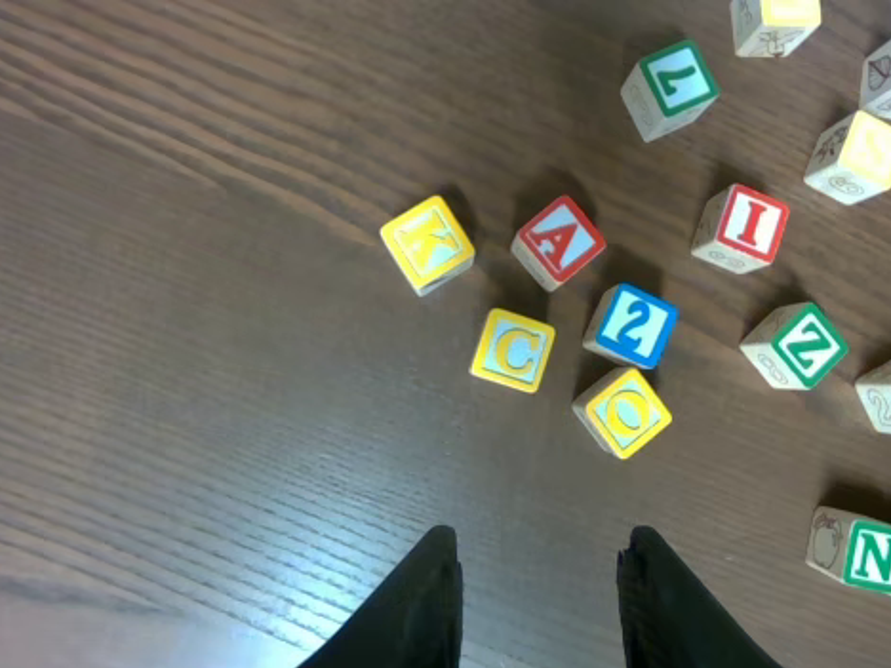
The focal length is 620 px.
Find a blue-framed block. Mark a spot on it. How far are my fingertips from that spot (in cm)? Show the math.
Where the fingertips would meet: at (529, 562), depth ≈ 9.5 cm
Blue-framed block: at (648, 311), depth ≈ 27.2 cm
Ahead = object depth - fingertip depth = 27.2 - 9.5 = 17.7 cm
Right of the fingertips ≈ 5.1 cm
Down from the fingertips ≈ -4.8 cm
Straight-line distance = sqrt(ahead^2 + right^2 + down^2) = sqrt(17.7^2 + 5.1^2 + (-4.8)^2) = 19.0 cm
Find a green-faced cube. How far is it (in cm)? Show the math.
Position in the image: (669, 92)
Edges: (628, 109), (706, 70)
Apparent size = sqrt((706 - 628)^2 + (109 - 70)^2) = 87 px
True size ≈ 3.9 cm
Depth = focal length * true size / apparent size = 620 * 3.9 / 87 = 27.8 cm
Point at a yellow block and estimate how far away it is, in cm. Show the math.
Position in the image: (516, 339)
Edges: (502, 383), (525, 316)
Apparent size = sqrt((525 - 502)^2 + (383 - 316)^2) = 71 px
True size ≈ 3.0 cm
Depth = focal length * true size / apparent size = 620 * 3.0 / 71 = 26.2 cm
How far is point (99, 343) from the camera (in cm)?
26.7
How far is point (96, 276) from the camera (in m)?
0.269
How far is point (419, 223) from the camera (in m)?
0.260
